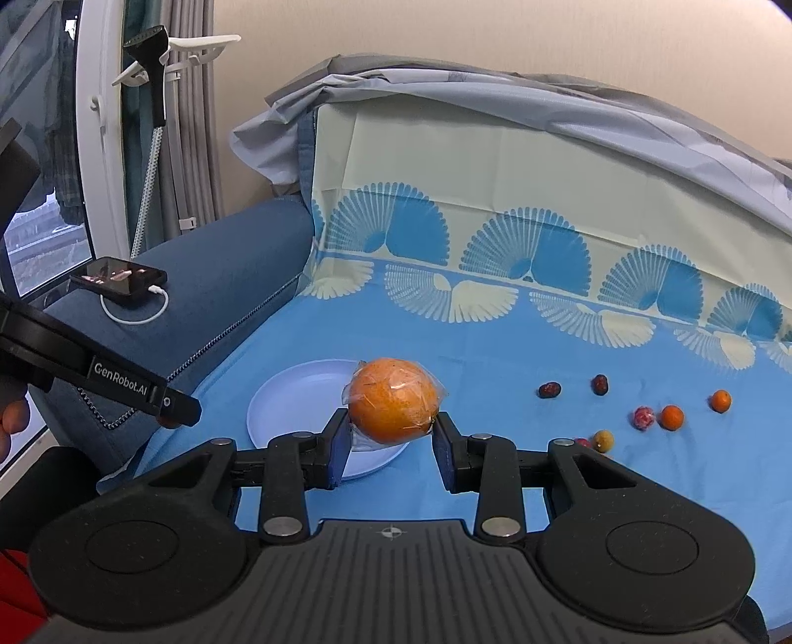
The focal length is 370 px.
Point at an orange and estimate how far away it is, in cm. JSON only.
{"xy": [394, 399], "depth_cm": 13.3}
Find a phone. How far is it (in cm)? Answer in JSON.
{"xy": [122, 280], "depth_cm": 37.5}
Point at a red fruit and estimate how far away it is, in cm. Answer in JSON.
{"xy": [644, 416], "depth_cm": 40.0}
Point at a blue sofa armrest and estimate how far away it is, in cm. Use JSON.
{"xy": [235, 269], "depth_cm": 54.6}
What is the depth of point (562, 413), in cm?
44.6
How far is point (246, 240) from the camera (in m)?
0.601
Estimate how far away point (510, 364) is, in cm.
54.2
